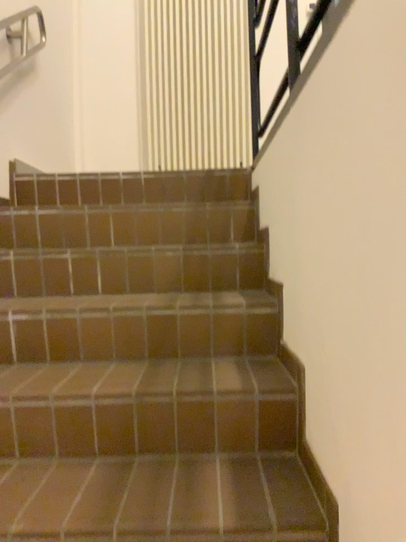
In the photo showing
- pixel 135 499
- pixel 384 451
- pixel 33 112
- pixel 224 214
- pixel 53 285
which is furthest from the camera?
pixel 33 112

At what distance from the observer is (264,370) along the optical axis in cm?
137

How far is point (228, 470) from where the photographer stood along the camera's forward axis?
110cm

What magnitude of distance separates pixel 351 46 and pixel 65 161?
259cm

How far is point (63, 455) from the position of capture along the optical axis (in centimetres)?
119

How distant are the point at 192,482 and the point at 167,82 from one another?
294 cm

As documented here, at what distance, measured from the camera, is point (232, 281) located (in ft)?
5.62

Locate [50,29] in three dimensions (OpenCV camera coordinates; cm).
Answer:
(-94, -146, 282)

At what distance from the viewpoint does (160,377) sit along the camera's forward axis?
1.31m

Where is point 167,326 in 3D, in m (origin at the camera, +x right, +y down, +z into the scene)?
(-0.11, 0.19, 1.43)

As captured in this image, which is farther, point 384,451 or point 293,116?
point 293,116

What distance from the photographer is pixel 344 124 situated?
2.56ft

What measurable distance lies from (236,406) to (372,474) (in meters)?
0.53

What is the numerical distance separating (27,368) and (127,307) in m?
0.37

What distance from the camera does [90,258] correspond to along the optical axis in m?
1.87

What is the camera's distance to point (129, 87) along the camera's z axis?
346 centimetres

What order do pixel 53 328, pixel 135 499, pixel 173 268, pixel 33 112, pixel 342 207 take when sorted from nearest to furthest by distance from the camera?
1. pixel 342 207
2. pixel 135 499
3. pixel 53 328
4. pixel 173 268
5. pixel 33 112

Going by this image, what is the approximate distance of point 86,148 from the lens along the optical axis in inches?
134

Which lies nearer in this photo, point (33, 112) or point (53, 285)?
point (53, 285)

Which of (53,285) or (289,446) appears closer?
(289,446)

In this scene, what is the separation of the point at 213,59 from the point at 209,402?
2.80 meters

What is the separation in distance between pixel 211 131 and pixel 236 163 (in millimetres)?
293

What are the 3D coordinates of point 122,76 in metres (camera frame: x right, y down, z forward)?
(-0.61, -1.44, 3.47)
